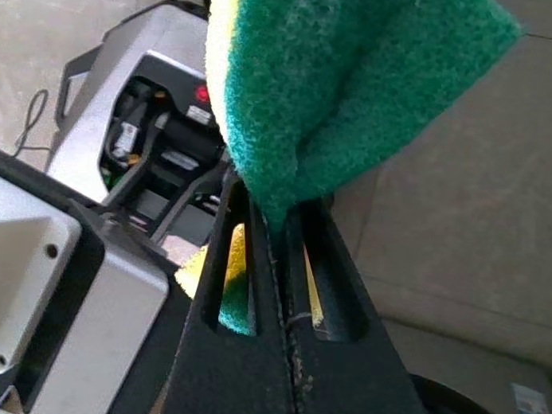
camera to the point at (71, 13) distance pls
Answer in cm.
113.7cm.

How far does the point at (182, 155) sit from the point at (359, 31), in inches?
36.2in.

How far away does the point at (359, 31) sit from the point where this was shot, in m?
0.101m.

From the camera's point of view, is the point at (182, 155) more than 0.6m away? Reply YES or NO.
YES.

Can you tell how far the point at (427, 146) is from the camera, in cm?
109.5cm.

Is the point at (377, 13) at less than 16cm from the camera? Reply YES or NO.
YES.

